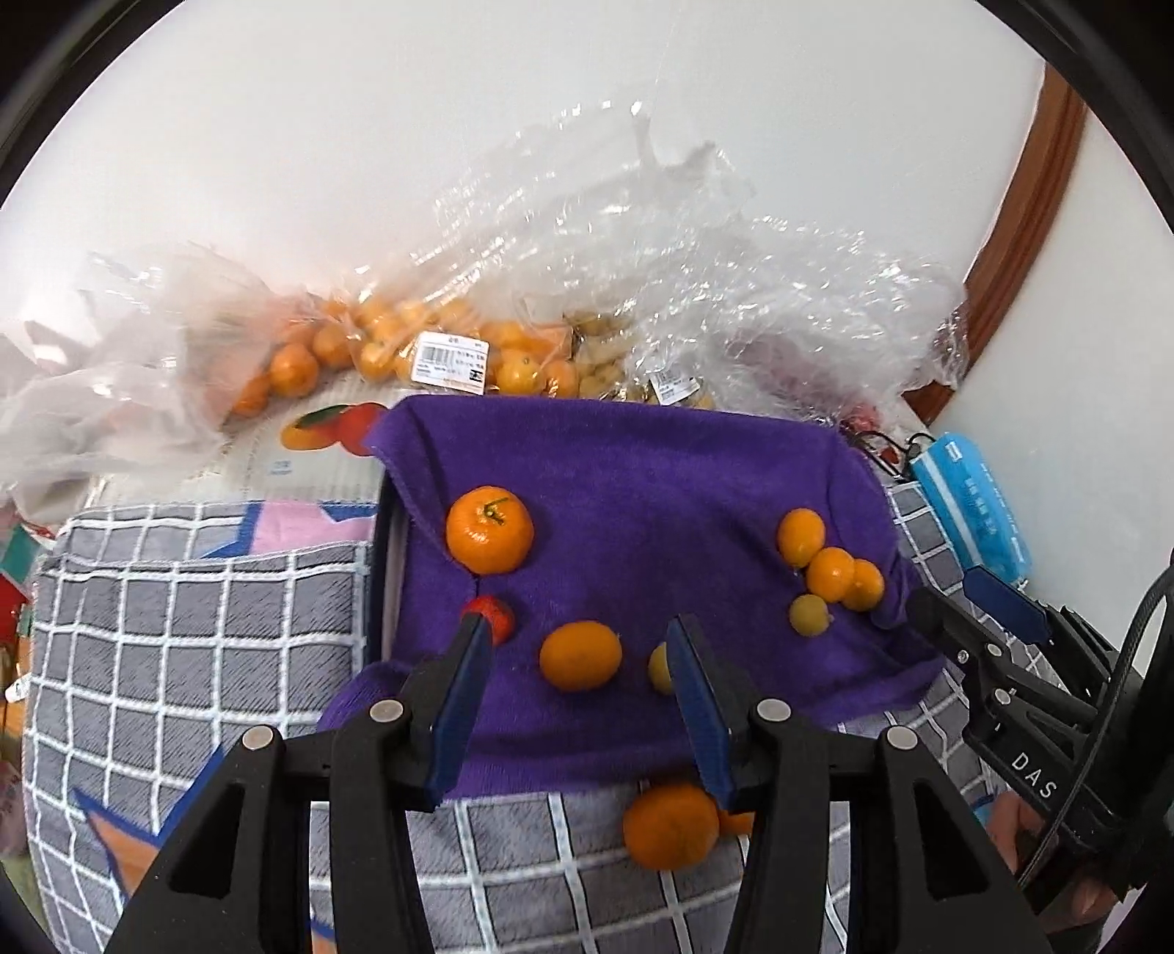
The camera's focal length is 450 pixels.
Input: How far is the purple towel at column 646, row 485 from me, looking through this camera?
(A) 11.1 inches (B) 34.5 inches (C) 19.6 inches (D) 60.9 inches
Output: (A)
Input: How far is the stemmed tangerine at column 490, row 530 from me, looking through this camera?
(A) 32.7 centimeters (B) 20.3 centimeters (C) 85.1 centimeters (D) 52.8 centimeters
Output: (B)
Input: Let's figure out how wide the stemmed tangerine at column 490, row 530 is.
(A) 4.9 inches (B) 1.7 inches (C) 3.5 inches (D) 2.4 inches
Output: (B)
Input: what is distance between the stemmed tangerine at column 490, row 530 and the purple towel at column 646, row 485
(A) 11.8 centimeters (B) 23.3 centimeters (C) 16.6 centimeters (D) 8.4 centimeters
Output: (A)
